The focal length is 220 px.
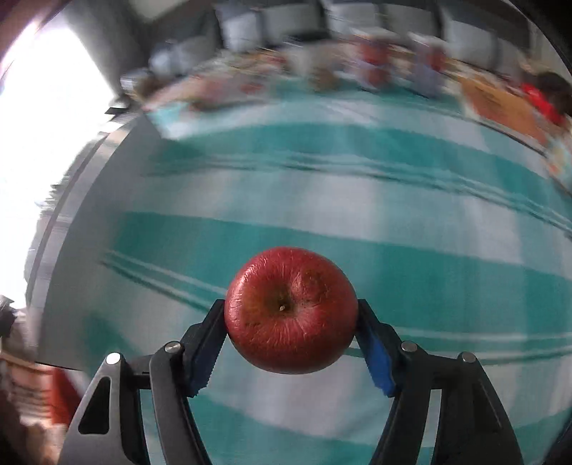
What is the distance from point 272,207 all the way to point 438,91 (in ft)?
1.202

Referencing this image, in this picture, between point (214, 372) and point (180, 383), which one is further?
point (214, 372)

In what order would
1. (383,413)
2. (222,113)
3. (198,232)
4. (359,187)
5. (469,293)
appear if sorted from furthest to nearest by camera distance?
(222,113)
(198,232)
(359,187)
(469,293)
(383,413)

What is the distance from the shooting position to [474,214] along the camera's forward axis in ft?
0.564

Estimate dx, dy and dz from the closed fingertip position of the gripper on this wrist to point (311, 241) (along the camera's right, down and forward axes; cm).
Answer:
(2.0, -4.0, 7.5)

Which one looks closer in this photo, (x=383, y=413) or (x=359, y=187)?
(x=383, y=413)

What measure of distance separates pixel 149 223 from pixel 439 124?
1.504 ft

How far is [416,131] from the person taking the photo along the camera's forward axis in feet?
0.779

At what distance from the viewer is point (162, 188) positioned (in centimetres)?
30.4

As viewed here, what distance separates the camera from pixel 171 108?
19.20 inches

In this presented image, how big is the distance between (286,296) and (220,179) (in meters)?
0.227

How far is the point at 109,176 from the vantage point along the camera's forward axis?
0.260 meters

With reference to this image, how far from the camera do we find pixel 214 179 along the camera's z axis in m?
0.276

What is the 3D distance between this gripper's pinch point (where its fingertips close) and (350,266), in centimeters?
7.9

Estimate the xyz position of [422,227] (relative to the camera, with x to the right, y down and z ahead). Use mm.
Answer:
(127, -18, 183)

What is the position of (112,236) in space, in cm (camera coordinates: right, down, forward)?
(-30.2, -1.5, 28.5)

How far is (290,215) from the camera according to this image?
0.221 m

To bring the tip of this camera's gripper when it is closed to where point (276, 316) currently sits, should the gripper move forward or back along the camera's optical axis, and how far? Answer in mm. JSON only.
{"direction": "back", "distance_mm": 40}

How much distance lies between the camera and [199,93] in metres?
0.357

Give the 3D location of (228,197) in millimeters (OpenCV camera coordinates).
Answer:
(-73, -58, 253)

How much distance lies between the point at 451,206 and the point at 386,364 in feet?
0.649

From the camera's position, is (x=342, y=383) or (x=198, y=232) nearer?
(x=342, y=383)

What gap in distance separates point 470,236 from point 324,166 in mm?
180

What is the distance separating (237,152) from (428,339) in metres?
0.320

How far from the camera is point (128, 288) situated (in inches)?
9.30

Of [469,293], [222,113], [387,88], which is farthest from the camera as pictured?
[222,113]

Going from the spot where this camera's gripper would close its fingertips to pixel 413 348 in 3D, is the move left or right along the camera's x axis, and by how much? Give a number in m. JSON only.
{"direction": "right", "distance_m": 0.047}
